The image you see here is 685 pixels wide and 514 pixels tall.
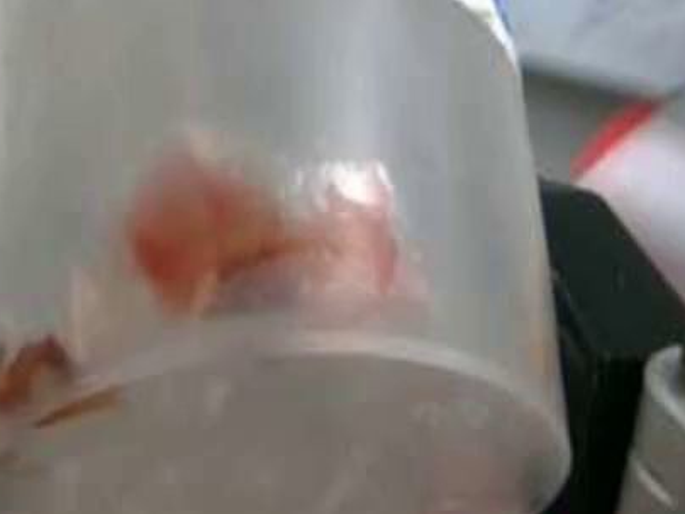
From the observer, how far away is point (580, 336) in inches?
4.05

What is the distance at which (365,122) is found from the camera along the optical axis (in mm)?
82

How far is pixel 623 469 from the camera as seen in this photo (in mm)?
107

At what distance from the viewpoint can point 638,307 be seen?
0.345ft

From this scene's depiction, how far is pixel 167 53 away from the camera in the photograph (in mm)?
79

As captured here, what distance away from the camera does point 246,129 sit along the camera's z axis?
0.077m

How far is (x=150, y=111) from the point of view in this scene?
0.078 metres

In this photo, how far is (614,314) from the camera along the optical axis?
105 mm

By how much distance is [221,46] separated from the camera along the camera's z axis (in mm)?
79
